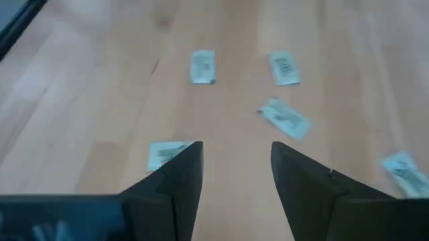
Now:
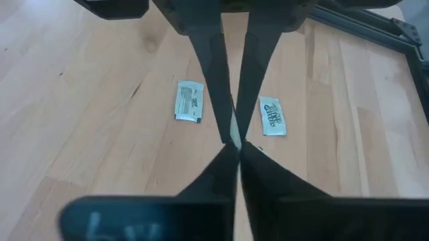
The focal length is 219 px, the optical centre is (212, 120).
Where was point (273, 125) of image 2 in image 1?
[285, 75]
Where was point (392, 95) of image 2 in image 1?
[427, 25]
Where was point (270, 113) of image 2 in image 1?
[281, 65]
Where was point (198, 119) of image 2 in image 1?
[212, 81]
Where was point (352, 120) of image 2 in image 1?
[375, 59]
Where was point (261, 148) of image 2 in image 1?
[276, 98]
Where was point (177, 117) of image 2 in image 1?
[194, 81]
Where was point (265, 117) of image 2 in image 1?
[277, 69]
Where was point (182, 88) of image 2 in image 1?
[195, 56]
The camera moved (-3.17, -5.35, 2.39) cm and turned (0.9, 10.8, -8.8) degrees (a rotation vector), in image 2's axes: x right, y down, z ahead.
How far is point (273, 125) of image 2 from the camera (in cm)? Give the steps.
In image 1: (285, 75)
Lens distortion: small
With the camera's turn undone = (285, 75) rotated by (-0.9, -10.8, 8.8) degrees = (247, 89)
Parallax in y = 89 - 125 = -36 px
Pixels from centre = 89 - 120 = -31 px
Depth = (focal length * move down - pixels from centre * move ahead) / parallax = (219 * (-5.35) - (-31) * 2.39) / (-36) = (-1171.65 - (-74.09)) / (-36) = -1097.56 / (-36) = 30.5 cm
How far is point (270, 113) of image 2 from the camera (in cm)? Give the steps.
In image 1: (281, 65)
Lens distortion: small
With the camera's turn undone = (281, 65) rotated by (-0.9, -10.8, 8.8) degrees = (245, 78)
Parallax in y = 78 - 113 = -35 px
Pixels from centre = 78 - 120 = -42 px
Depth = (focal length * move down - pixels from centre * move ahead) / parallax = (219 * (-5.35) - (-42) * 2.39) / (-35) = (-1171.65 - (-100.38)) / (-35) = -1071.27 / (-35) = 30.6 cm
